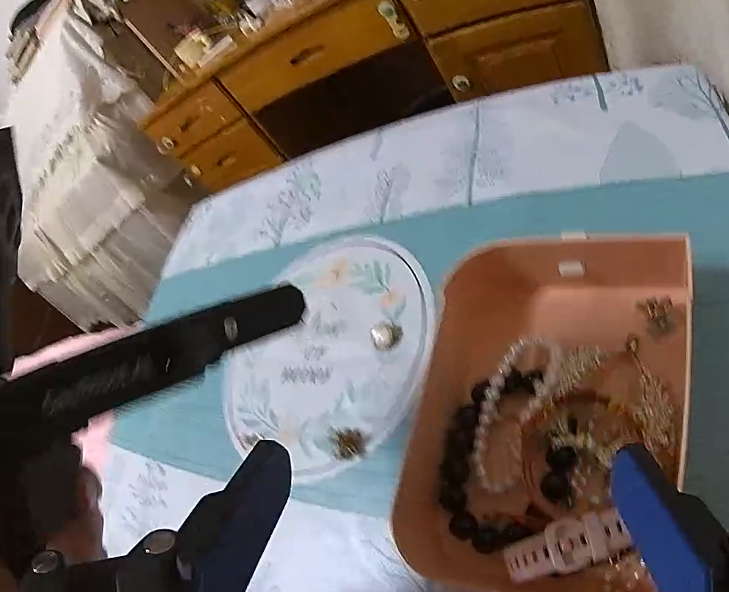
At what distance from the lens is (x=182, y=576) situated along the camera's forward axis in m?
0.066

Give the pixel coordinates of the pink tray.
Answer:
[682, 267]

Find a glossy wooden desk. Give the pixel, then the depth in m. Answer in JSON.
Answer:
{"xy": [358, 39], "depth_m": 0.894}

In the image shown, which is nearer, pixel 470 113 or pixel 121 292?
pixel 470 113

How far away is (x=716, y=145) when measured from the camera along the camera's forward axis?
24.7cm

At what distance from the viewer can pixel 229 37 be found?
43.07 inches

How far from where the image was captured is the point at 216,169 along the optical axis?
4.376ft

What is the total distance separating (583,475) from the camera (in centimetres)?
18.8

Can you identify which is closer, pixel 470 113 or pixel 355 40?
pixel 470 113

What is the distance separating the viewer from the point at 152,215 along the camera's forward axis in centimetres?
140.7

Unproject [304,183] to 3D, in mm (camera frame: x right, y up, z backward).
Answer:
(-71, 128, -509)

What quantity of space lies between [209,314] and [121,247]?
1.703 m

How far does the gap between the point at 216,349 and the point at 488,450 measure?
6.12 inches

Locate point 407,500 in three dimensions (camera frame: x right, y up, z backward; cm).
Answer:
(1.9, -10.2, -20.9)

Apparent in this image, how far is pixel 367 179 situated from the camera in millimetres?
442

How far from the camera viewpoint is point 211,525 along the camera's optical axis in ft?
0.258

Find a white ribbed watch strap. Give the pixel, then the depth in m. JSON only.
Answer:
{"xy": [568, 544], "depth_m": 0.143}

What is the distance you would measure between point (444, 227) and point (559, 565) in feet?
0.855

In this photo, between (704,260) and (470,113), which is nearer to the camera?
(704,260)

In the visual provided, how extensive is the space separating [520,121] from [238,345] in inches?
12.70
